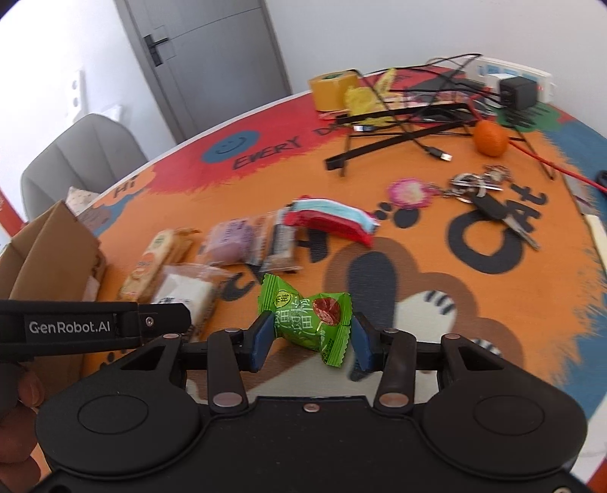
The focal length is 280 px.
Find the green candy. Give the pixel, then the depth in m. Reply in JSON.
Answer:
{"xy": [309, 317], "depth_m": 0.132}

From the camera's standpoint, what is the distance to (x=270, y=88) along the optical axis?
171.7 centimetres

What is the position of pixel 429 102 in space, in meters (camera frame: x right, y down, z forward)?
(0.169, -0.211, 0.340)

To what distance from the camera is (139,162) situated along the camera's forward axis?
0.797 m

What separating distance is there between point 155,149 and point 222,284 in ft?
6.118

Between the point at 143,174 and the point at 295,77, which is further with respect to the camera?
the point at 295,77

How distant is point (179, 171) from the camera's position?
0.391m

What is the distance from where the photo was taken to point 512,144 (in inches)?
9.53

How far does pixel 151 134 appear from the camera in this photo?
1.552 meters

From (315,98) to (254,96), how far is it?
62.65 inches

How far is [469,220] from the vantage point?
206 mm

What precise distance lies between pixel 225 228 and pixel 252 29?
1843mm

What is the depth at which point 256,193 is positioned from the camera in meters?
0.294

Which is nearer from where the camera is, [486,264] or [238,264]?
[486,264]

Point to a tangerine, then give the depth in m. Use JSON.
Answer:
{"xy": [491, 138], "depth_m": 0.237}

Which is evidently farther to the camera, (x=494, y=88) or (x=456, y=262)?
(x=494, y=88)

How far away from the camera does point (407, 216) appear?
0.224 m

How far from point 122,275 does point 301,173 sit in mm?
229

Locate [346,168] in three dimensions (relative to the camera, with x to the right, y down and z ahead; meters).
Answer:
(0.037, -0.085, 0.287)
